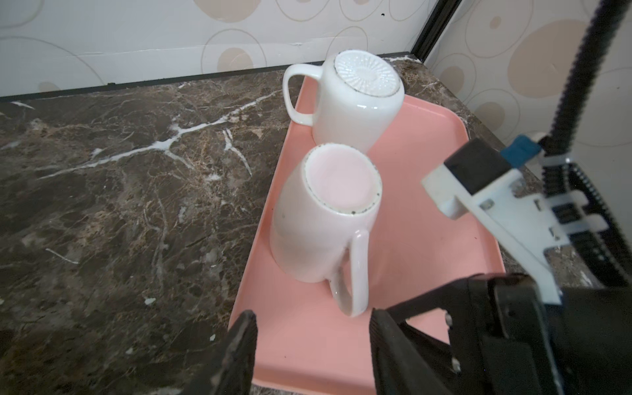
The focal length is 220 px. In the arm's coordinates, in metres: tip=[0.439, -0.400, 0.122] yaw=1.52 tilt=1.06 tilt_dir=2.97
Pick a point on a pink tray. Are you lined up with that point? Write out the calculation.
Pink tray: at (312, 357)
Where the gripper would land if lowered vertically: (284, 338)
Gap right in the picture ≈ 0.024 m
Gap up in the picture ≈ -0.013 m
Picture right, in the arm's axes = (cos(yaw), sin(yaw)) = (cos(1.52), sin(1.52)) = (0.051, 0.999)
Picture up, in the arm's axes = (-sin(yaw), cos(yaw)) = (-0.999, 0.051)
Move = gap right × picture right + gap up × picture up = 0.024 × (0.051, 0.999) + (-0.013) × (-0.999, 0.051) = (0.014, 0.023) m
Target = tip + move = (0.439, -0.400) + (0.014, 0.023) = (0.453, -0.377) m
Length of the move = √(0.014² + 0.023²) = 0.027 m
Lined up (within 0.02 m)? 0.027 ≥ 0.02, so no
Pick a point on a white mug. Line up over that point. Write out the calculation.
White mug: at (330, 198)
Where the gripper would land if lowered vertically: (284, 338)
Gap right in the picture ≈ 0.012 m
Gap up in the picture ≈ 0.064 m
Picture right, in the arm's axes = (cos(yaw), sin(yaw)) = (cos(1.52), sin(1.52)) = (0.051, 0.999)
Picture up, in the arm's axes = (-sin(yaw), cos(yaw)) = (-0.999, 0.051)
Move = gap right × picture right + gap up × picture up = 0.012 × (0.051, 0.999) + 0.064 × (-0.999, 0.051) = (-0.063, 0.015) m
Target = tip + move = (0.439, -0.400) + (-0.063, 0.015) = (0.376, -0.385) m
Length of the move = √((-0.063)² + 0.015²) = 0.065 m
Lined up before the move (within 0.02 m)? 0.065 ≥ 0.02, so no
